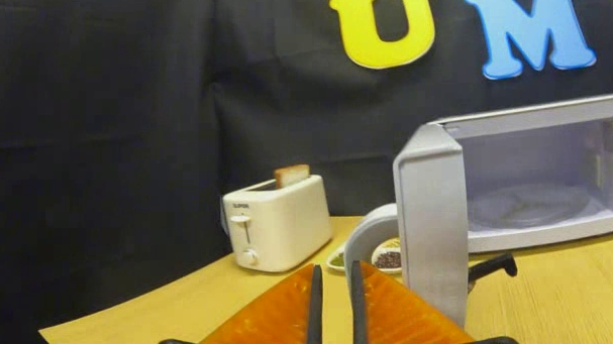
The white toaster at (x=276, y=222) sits 538 mm from the camera.
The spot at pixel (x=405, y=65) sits 815 mm from the camera.
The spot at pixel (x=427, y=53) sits 783 mm from the camera.
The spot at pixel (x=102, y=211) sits 732 mm from the camera.
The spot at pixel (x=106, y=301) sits 686 mm from the camera.
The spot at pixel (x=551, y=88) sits 640 mm from the camera.
